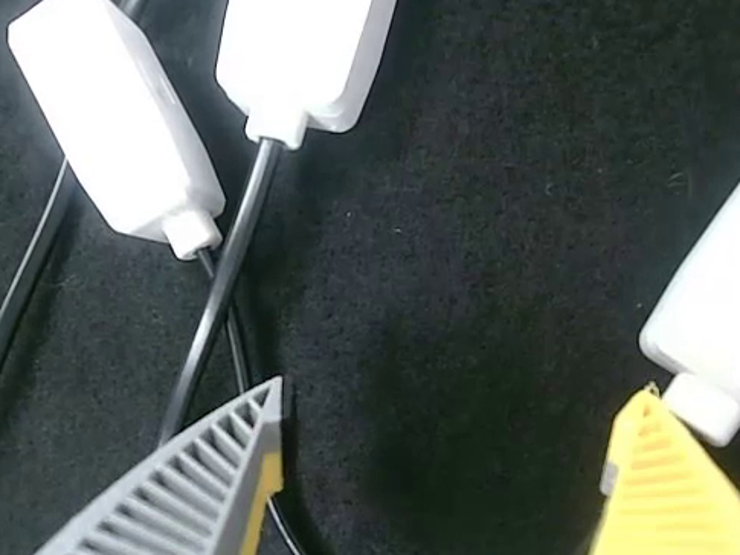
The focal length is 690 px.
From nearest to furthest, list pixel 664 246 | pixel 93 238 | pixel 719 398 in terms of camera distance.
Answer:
1. pixel 719 398
2. pixel 664 246
3. pixel 93 238

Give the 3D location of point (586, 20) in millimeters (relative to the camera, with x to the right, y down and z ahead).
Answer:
(44, -53, 148)

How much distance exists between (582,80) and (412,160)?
0.037m

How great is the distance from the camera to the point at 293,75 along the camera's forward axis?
13.8 centimetres

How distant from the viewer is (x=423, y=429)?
14.1 centimetres

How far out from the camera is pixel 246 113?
148 mm

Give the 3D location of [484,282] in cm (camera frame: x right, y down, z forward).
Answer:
(2.3, 0.1, 14.3)

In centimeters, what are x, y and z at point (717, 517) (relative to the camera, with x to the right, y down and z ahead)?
(4.5, 3.1, 9.3)

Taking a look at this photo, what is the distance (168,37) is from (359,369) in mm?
93

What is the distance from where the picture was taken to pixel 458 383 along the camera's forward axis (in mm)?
141

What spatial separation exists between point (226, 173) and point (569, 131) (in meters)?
0.075

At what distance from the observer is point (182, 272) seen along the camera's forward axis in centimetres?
15.6

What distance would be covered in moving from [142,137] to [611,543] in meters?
0.107

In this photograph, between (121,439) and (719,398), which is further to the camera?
(121,439)

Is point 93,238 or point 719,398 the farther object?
point 93,238

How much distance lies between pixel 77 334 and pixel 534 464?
0.105 meters

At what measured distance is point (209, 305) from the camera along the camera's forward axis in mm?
140

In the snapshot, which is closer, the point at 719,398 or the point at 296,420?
the point at 719,398

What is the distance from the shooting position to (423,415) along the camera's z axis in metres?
0.141

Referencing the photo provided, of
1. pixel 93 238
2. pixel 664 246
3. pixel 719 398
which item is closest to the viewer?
pixel 719 398

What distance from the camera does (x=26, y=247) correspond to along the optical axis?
165mm

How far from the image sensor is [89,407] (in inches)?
6.11

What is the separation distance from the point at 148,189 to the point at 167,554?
74mm
